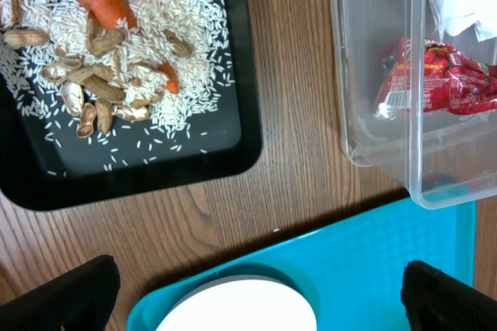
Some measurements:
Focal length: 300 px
### How far to the left or right of where the gripper is pointing is the teal tray seen at (340, 263)?
A: right by 9.2 cm B: left by 9.2 cm
A: right by 9.2 cm

### By how much should the gripper move forward to bring its tips level with the teal tray seen at (340, 263)?
A: 19.3 cm B: 61.6 cm C: 28.4 cm D: 41.8 cm
A: 19.3 cm

### L/R offset to the black tray seen at (19, 156) from the tips?
A: right by 18.2 cm B: left by 18.2 cm
B: left by 18.2 cm

### Distance from the jaw tips to the black tray seen at (19, 156) along the approach axis?
A: 13.2 cm B: 24.4 cm
A: 13.2 cm

